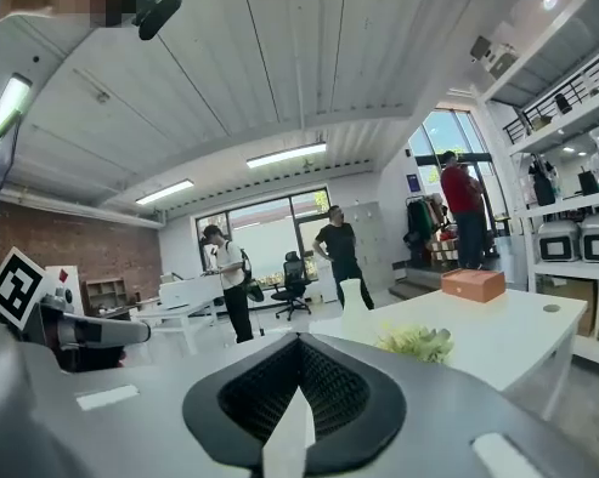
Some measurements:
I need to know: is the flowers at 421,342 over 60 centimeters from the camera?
No.
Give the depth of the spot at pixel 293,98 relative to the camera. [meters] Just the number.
1.871
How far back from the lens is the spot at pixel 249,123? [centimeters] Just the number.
212.9
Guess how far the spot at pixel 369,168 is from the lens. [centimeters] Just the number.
393.4
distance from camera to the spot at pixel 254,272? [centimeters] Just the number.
427.1
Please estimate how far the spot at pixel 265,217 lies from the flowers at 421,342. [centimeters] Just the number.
427.4
